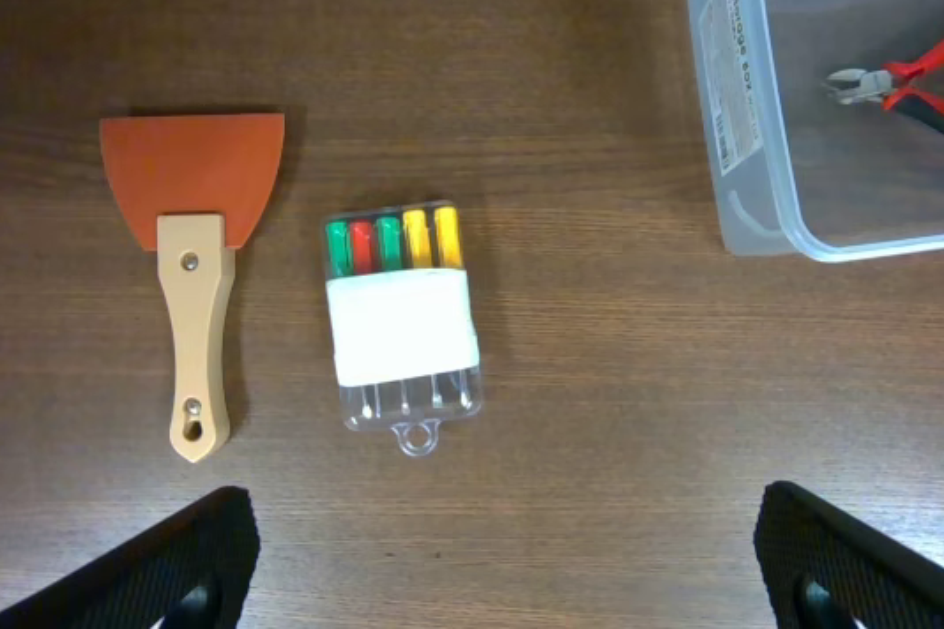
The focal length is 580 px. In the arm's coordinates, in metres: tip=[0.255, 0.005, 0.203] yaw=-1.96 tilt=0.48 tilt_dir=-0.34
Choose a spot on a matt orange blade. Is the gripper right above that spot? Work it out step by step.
Matt orange blade: at (188, 163)
Going straight down, the gripper lands at: (517, 386)
Error right in the picture ≈ -0.174 m
Error up in the picture ≈ 0.115 m
Picture right, in the arm's axes = (cos(yaw), sin(yaw)) = (cos(-1.96), sin(-1.96)) = (-0.379, -0.925)
Picture up, in the arm's axes = (-sin(yaw), cos(yaw)) = (0.925, -0.379)
Move = error right × picture right + error up × picture up = -0.174 × (-0.379, -0.925) + 0.115 × (0.925, -0.379) = (0.172, 0.117) m
New position = tip + move = (0.255, 0.005) + (0.172, 0.117) = (0.427, 0.122) m
Length of the move = √(0.172² + 0.117²) = 0.208 m
Lined up (within 0.02 m)? 0.208 ≥ 0.02, so no
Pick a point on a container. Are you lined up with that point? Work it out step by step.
Container: at (405, 338)
Going straight down, the gripper lands at: (517, 386)
Error right in the picture ≈ -0.055 m
Error up in the picture ≈ 0.025 m
Picture right, in the arm's axes = (cos(yaw), sin(yaw)) = (cos(-1.96), sin(-1.96)) = (-0.379, -0.925)
Picture up, in the arm's axes = (-sin(yaw), cos(yaw)) = (0.925, -0.379)
Move = error right × picture right + error up × picture up = -0.055 × (-0.379, -0.925) + 0.025 × (0.925, -0.379) = (0.044, 0.041) m
New position = tip + move = (0.255, 0.005) + (0.044, 0.041) = (0.299, 0.046) m
Length of the move = √(0.044² + 0.041²) = 0.060 m
Lined up (within 0.02 m)? 0.060 ≥ 0.02, so no
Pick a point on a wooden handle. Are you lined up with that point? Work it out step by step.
Wooden handle: at (197, 258)
Going straight down, the gripper lands at: (517, 386)
Error right in the picture ≈ -0.167 m
Error up in the picture ≈ 0.064 m
Picture right, in the arm's axes = (cos(yaw), sin(yaw)) = (cos(-1.96), sin(-1.96)) = (-0.379, -0.925)
Picture up, in the arm's axes = (-sin(yaw), cos(yaw)) = (0.925, -0.379)
Move = error right × picture right + error up × picture up = -0.167 × (-0.379, -0.925) + 0.064 × (0.925, -0.379) = (0.122, 0.130) m
New position = tip + move = (0.255, 0.005) + (0.122, 0.130) = (0.377, 0.135) m
Length of the move = √(0.122² + 0.130²) = 0.178 m
Lined up (within 0.02 m)? 0.178 ≥ 0.02, so no
